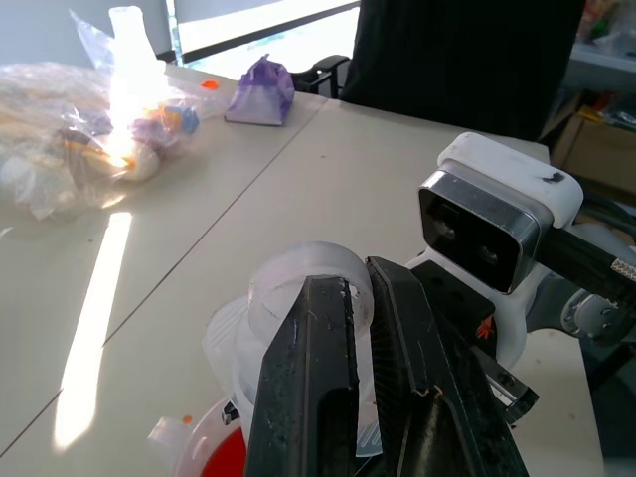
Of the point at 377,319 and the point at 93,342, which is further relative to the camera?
the point at 93,342

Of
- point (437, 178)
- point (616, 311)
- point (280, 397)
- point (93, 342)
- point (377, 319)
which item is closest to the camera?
point (280, 397)

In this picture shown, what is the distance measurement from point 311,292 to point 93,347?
0.32 metres

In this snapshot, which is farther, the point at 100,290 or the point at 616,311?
the point at 100,290

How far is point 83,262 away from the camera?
0.39m

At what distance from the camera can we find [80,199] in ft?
1.44

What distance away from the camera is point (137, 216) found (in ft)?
1.47

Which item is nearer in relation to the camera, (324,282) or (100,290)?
(324,282)

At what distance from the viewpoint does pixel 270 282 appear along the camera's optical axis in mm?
100

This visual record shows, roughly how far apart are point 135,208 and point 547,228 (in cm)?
44.5

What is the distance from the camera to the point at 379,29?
0.65 m

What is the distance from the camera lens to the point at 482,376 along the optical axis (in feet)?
0.21

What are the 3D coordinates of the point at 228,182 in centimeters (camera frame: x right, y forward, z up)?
(-11.7, 51.1, 7.6)

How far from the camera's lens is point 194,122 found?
53.6 centimetres

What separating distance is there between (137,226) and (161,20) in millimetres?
761

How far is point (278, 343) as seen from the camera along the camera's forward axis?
7.0 centimetres

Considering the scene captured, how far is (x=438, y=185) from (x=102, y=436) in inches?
11.18

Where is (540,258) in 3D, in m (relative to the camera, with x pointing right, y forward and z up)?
(0.073, 0.127, -0.006)

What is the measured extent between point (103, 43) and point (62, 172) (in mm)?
295

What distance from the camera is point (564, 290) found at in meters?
0.21

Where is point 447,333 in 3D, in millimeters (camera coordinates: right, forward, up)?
(24, 71, -17)

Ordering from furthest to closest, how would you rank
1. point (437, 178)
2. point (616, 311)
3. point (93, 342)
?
point (93, 342)
point (616, 311)
point (437, 178)

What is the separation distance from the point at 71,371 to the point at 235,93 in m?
0.46
